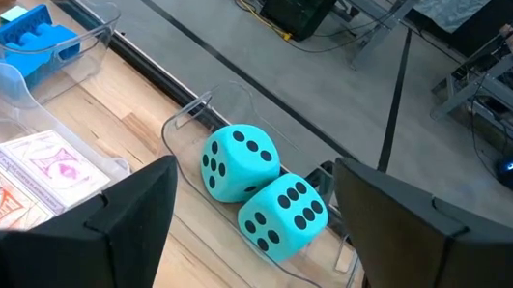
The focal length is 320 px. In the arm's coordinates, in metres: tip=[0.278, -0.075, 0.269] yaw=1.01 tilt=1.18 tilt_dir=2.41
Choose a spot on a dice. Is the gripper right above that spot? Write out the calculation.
Dice: at (241, 163)
Going straight down, the gripper lands: below the picture
Offset right in the picture ~ 0.092 m
Offset up in the picture ~ 0.164 m
Picture right, in the arm's axes = (cos(yaw), sin(yaw)) = (cos(1.01), sin(1.01)) = (0.532, 0.847)
Picture up, in the arm's axes = (-sin(yaw), cos(yaw)) = (-0.847, 0.532)
Move = offset right * picture right + offset up * picture up = 0.092 * (0.532, 0.847) + 0.164 * (-0.847, 0.532) = (-0.090, 0.165) m
Target = tip + move = (0.278, -0.075) + (-0.090, 0.165) = (0.188, 0.090) m
Length of the move = sqrt((-0.090)**2 + 0.165**2) = 0.188 m
Lined up (within 0.02 m)? 0.188 >= 0.02, so no
